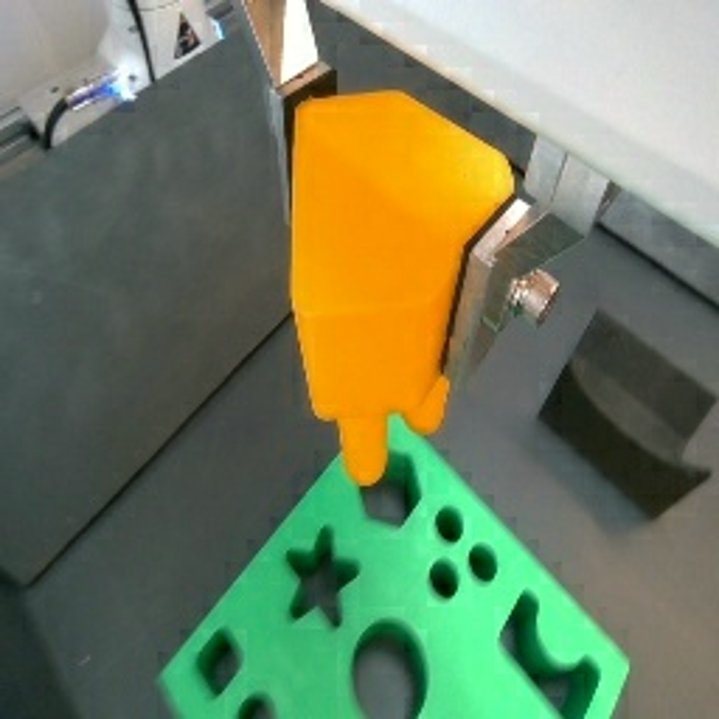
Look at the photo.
If I'm looking through this camera, how far away is the green board near 478,664? I need it in metres. Leave out the unit.
0.300
Estimate the camera's range to point 161,599. I need it in metres. Leave out the unit.
0.364
What distance is point 287,543 from the camera at? I need it in metres. Leave out the unit.
0.335
What's the distance to point 352,459 from the camera position? I need it in metres. Leave out the unit.
0.166
Find which of point 616,551 and point 574,54 lies farther from the camera.
point 616,551
how far is it the green board near 478,664 to point 616,551
I need it in metres. Leave out the unit.
0.169
